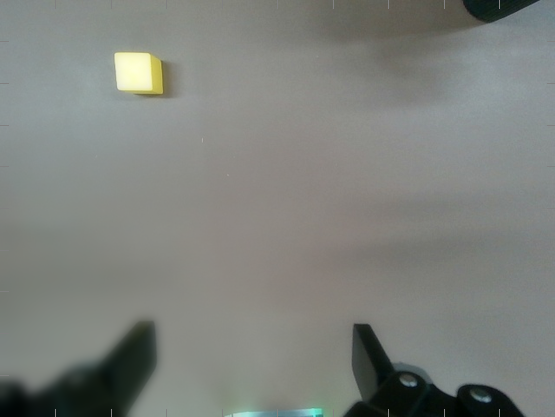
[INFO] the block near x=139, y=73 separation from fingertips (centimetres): 42.8
